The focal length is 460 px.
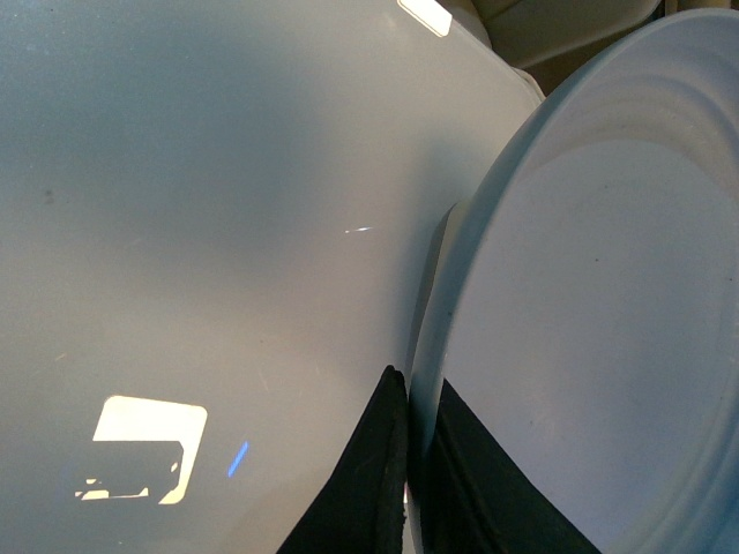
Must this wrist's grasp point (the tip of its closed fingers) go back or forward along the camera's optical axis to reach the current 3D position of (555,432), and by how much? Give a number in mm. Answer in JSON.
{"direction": "forward", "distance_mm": 40}

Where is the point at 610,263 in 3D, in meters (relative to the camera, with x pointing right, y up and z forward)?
(0.076, 0.006, 0.144)

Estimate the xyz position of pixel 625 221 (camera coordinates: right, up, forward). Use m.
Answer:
(0.080, 0.020, 0.143)

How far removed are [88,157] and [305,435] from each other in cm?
27.4

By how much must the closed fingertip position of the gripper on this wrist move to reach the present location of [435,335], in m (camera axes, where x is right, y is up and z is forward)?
(0.004, 0.012, -0.016)

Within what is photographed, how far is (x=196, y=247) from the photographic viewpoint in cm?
35.5

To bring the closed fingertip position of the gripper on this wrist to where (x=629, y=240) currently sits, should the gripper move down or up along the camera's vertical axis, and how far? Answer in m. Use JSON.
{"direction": "up", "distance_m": 0.035}

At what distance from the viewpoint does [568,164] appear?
0.415 ft

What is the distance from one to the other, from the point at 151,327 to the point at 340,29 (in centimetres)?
32.4

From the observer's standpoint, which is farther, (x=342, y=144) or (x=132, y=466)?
(x=342, y=144)

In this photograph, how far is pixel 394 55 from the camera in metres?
0.480

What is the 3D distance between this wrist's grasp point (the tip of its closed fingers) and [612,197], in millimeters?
88

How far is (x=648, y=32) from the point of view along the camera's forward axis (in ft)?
0.336

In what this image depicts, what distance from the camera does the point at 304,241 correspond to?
1.344 feet

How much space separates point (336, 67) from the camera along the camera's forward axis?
0.437m

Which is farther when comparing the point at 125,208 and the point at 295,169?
the point at 295,169

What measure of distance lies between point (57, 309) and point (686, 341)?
347 mm

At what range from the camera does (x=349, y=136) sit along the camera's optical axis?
44.3 centimetres

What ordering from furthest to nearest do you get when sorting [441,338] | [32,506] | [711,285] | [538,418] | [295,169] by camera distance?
[295,169]
[32,506]
[711,285]
[538,418]
[441,338]

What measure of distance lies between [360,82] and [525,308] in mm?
388

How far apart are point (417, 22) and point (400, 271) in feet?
0.907

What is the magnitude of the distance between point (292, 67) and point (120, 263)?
8.90 inches

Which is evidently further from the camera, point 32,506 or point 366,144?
point 366,144

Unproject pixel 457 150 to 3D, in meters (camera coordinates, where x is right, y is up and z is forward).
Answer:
(0.102, 0.153, 0.529)

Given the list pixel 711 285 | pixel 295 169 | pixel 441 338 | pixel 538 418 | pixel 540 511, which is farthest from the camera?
pixel 295 169

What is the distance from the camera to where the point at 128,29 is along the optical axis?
0.331 meters

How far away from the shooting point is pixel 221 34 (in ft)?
1.222
